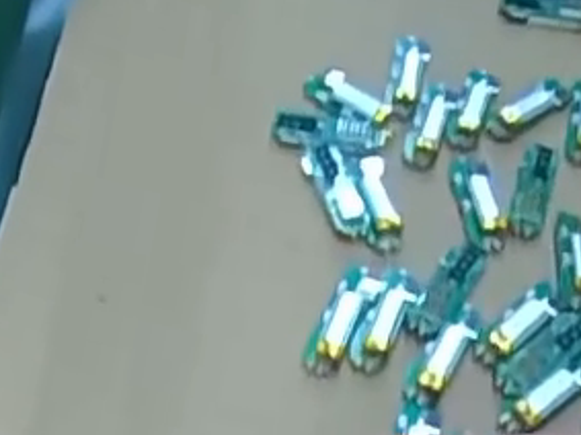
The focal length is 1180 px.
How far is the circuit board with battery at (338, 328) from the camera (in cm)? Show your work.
Edges: (362, 266), (313, 374)
Actual size ≈ 4.1 cm
Apparent size = √((362 − 313)² + (374 − 266)²) = 119 px
Depth = focal length × actual size / apparent size = 1180 × 4.1 / 119 = 40.7 cm
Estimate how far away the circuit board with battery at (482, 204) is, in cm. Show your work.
Edges: (463, 157), (494, 252)
Actual size ≈ 3.8 cm
Apparent size = √((494 − 463)² + (252 − 157)²) = 100 px
Depth = focal length × actual size / apparent size = 1180 × 3.8 / 100 = 44.8 cm
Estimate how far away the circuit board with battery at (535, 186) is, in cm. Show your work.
Edges: (543, 144), (521, 239)
Actual size ≈ 3.7 cm
Apparent size = √((543 − 521)² + (239 − 144)²) = 98 px
Depth = focal length × actual size / apparent size = 1180 × 3.7 / 98 = 44.6 cm
